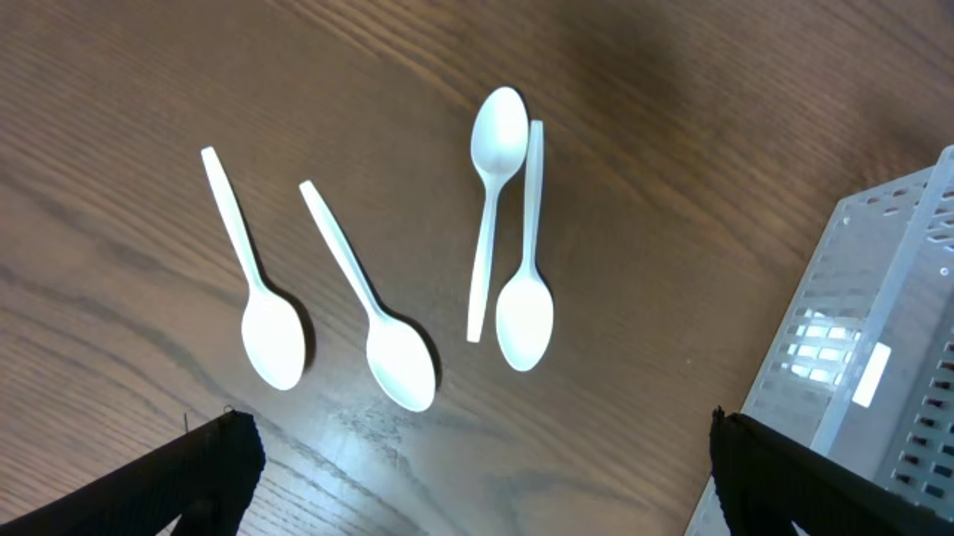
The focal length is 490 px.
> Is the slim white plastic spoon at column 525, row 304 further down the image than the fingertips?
no
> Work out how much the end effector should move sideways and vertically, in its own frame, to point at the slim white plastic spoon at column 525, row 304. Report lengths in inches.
right: 1.2 in, down: 3.5 in
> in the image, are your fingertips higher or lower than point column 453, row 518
higher
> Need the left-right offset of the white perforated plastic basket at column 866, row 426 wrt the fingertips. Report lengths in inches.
right: 10.5 in
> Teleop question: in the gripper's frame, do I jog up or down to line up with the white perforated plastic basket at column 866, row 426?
down
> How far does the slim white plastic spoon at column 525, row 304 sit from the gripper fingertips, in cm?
22.3 cm
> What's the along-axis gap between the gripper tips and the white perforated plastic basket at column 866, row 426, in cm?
17.8 cm
